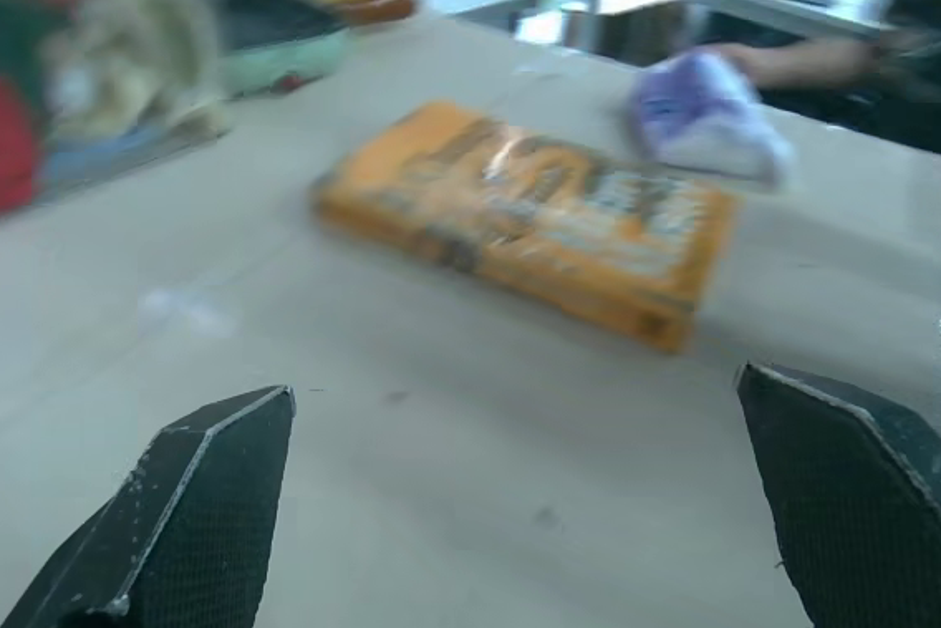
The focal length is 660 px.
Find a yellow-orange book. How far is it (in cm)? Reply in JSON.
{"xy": [615, 244], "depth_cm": 34.7}
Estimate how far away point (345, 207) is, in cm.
36.3
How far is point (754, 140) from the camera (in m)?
0.488
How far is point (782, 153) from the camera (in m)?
0.496
